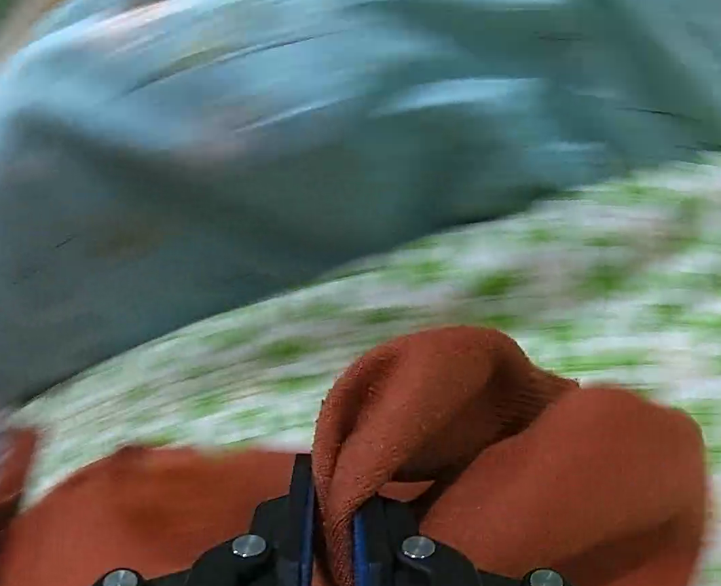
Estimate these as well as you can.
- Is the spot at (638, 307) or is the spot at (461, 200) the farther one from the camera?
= spot at (461, 200)
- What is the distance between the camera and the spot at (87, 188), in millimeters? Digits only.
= 296
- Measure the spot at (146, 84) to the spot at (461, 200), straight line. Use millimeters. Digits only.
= 247
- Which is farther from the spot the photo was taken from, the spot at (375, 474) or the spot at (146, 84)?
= spot at (146, 84)
